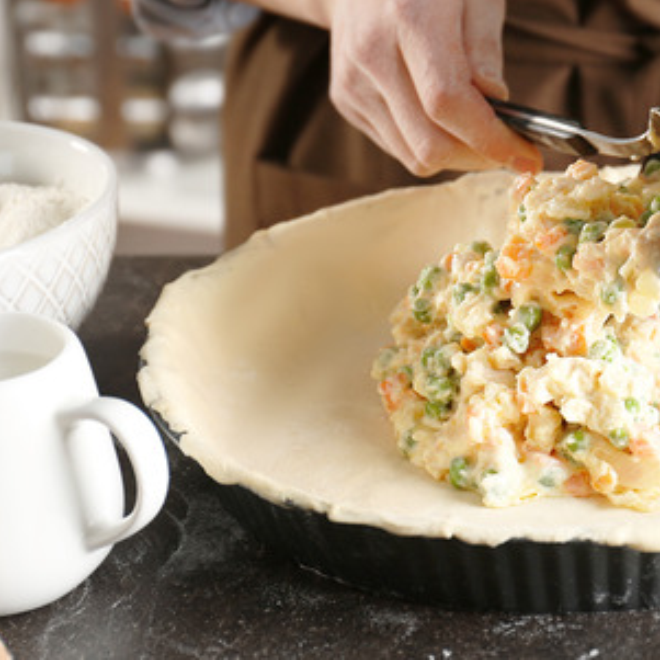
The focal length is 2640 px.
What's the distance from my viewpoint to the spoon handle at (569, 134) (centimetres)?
90.0 centimetres
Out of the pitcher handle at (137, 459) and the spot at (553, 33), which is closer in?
the pitcher handle at (137, 459)
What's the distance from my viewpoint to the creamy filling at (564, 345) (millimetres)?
887 millimetres
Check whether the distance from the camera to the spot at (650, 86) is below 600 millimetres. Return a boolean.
false
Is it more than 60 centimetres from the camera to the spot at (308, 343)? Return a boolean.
true
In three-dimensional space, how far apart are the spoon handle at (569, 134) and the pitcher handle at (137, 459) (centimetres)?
18.9 centimetres
